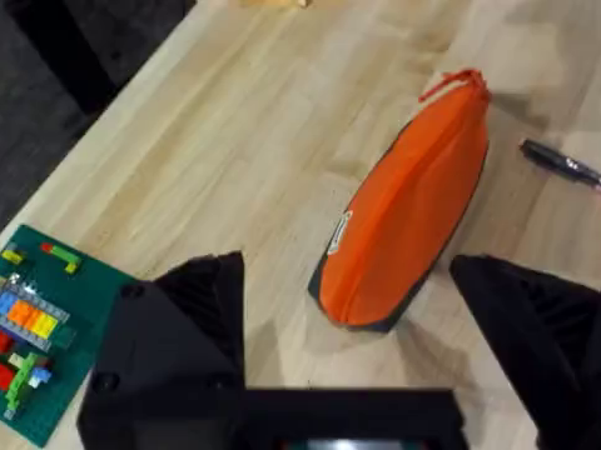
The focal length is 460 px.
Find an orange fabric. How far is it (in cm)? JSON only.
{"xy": [407, 205], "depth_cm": 33.3}
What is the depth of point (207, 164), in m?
0.48
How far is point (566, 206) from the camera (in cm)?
39.2
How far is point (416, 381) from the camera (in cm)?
35.3
